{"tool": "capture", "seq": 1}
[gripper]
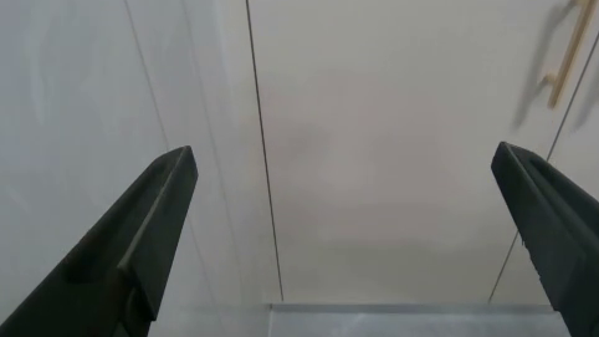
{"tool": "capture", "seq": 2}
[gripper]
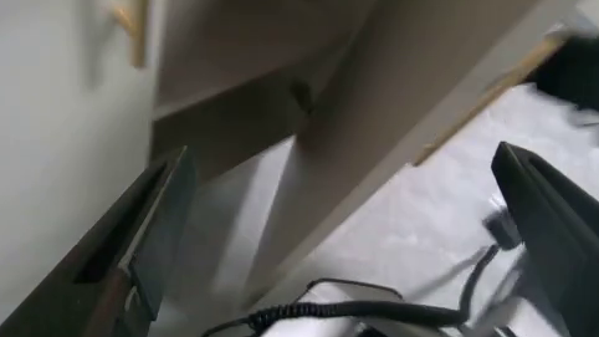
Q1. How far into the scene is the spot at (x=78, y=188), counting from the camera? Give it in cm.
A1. It's roughly 43.4 cm from the lens.

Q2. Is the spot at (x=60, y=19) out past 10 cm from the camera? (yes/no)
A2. yes

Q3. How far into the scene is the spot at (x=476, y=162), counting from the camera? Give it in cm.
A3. Somewhere near 122.8 cm.

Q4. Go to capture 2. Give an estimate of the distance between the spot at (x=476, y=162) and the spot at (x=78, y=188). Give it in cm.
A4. About 111.4 cm, straight-line.

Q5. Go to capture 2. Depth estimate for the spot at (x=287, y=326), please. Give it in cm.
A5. Depth: 52.2 cm.

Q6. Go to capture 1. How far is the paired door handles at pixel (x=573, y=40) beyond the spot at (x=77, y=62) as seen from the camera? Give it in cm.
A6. 23.4 cm farther.

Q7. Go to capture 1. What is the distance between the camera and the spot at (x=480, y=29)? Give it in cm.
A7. It's about 42.9 cm away.

